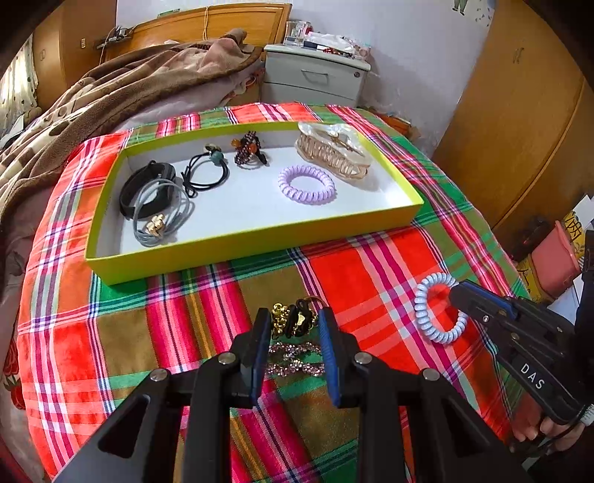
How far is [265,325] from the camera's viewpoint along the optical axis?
0.324 ft

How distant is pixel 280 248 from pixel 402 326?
0.352 feet

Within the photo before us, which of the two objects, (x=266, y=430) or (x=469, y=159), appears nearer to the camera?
(x=266, y=430)

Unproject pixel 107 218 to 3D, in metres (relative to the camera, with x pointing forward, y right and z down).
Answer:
(0.140, -0.153, -0.031)

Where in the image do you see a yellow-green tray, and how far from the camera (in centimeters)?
(245, 243), 14.3 centimeters

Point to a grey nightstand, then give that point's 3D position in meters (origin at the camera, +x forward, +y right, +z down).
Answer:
(316,77), at (0.661, 0.083, -0.662)

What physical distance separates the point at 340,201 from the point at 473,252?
176 mm

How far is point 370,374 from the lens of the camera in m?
0.07

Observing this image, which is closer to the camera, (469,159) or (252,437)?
(252,437)

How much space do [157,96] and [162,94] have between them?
1.3cm

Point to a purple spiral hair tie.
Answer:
(306, 184)

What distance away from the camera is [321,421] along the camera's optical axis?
10.7 cm

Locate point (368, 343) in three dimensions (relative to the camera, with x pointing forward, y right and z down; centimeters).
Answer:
(13.9, 5.0, 5.8)

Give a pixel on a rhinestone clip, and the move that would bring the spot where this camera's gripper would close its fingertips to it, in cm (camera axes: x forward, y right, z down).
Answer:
(293,362), offset (-0.9, 0.0, 2.7)

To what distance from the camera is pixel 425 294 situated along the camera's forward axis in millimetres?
146

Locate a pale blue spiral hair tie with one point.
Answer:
(434, 308)

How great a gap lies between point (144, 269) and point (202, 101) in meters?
0.56

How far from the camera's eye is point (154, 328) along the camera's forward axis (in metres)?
0.12

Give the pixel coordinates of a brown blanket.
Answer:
(111, 92)

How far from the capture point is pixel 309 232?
157 millimetres

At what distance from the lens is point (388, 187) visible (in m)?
0.22

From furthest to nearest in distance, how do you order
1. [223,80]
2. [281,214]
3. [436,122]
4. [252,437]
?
[436,122] → [223,80] → [281,214] → [252,437]

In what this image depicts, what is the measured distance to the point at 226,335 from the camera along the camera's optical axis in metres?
0.13
